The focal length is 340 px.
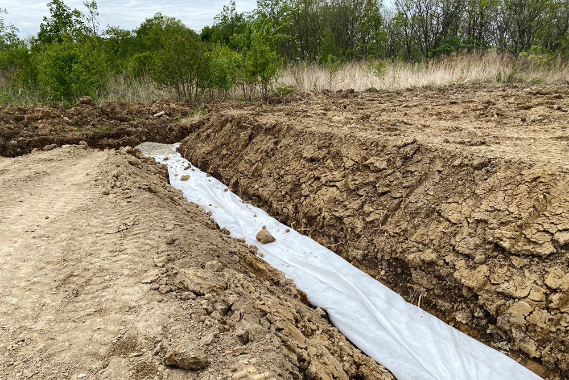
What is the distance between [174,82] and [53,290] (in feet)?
27.7

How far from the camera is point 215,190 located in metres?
5.50

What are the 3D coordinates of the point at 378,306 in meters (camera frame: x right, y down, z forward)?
(0.82, 1.01, 2.94)

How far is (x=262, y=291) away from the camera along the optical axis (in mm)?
2746

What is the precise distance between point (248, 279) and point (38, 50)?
16327mm

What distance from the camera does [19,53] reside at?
1002cm

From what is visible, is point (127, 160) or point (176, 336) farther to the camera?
point (127, 160)

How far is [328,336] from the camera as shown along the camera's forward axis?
104 inches

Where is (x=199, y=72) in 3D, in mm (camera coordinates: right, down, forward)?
(-2499, -3443, 9953)

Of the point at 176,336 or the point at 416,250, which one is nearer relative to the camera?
the point at 176,336

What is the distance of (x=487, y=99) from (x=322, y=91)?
4374 millimetres

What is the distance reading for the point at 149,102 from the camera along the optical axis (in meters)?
10.1

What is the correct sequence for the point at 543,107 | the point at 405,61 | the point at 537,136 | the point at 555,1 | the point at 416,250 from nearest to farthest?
the point at 416,250
the point at 537,136
the point at 543,107
the point at 555,1
the point at 405,61

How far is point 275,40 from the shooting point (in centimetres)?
955

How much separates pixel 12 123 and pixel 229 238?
21.8ft

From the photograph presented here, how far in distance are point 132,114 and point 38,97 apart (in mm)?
4235

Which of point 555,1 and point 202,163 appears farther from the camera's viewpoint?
point 555,1

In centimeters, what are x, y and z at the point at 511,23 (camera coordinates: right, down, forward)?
(863, -634, 1289)

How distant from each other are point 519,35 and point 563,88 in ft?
23.8

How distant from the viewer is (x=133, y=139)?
8000mm

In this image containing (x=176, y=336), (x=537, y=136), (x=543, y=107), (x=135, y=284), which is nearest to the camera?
(x=176, y=336)

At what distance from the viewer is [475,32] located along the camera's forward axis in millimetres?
14977

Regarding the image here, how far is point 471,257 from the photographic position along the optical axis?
9.63ft
